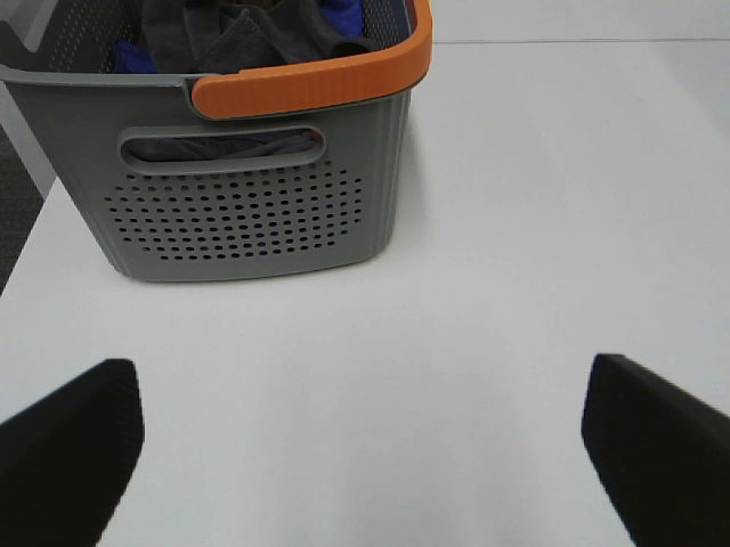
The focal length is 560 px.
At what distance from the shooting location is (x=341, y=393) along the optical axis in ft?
1.28

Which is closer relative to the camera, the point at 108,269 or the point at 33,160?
the point at 108,269

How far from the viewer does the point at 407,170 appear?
0.54 m

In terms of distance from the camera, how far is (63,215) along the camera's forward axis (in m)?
0.50

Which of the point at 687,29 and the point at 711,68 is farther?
the point at 687,29

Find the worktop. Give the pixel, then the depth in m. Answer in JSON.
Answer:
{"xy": [512, 228], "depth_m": 0.494}

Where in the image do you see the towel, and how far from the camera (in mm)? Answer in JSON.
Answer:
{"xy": [233, 41], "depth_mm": 460}

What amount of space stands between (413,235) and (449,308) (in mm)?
81

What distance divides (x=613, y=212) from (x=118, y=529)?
1.484 feet

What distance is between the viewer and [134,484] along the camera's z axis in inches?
13.72

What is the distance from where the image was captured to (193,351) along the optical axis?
1.343 ft

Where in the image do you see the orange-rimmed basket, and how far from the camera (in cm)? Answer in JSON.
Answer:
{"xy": [308, 95], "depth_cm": 31.1}

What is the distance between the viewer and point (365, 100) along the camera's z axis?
12.73 inches

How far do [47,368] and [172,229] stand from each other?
13.3cm

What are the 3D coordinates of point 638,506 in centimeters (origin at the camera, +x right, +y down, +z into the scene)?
(5.0, 4.7, 10.3)

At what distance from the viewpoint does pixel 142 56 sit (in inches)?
20.85

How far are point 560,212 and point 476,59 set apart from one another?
10.33 inches

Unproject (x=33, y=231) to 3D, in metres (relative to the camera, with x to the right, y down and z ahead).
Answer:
(-0.280, -0.014, 0.484)

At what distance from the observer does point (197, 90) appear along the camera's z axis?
29.7 centimetres

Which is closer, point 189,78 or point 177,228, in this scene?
point 189,78
